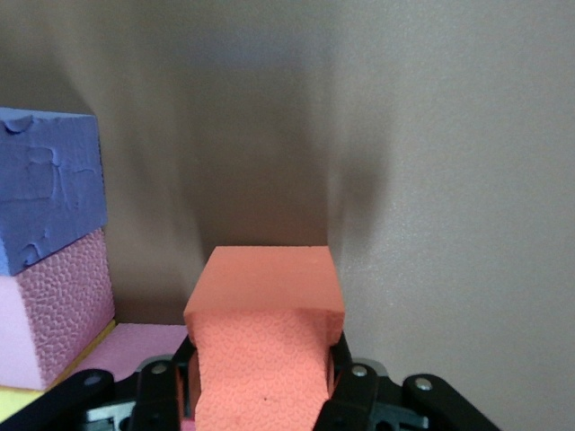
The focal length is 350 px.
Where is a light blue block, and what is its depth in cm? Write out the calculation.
Pixel: (52, 201)
Edge pixels: (53, 112), (53, 252)
Apparent size = 252 - 112 = 140 px
Real size ≈ 6.2 cm
Depth = focal length × real size / apparent size = 350 × 6.2 / 140 = 15.5 cm
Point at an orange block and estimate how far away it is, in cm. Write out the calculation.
Pixel: (264, 312)
Edge pixels: (191, 338), (338, 338)
Apparent size = 338 - 191 = 147 px
Real size ≈ 5.5 cm
Depth = focal length × real size / apparent size = 350 × 5.5 / 147 = 13.1 cm
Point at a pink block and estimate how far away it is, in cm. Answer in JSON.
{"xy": [57, 304], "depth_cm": 16.2}
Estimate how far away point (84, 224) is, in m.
0.174
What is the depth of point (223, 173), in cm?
17.6
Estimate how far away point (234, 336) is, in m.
0.129
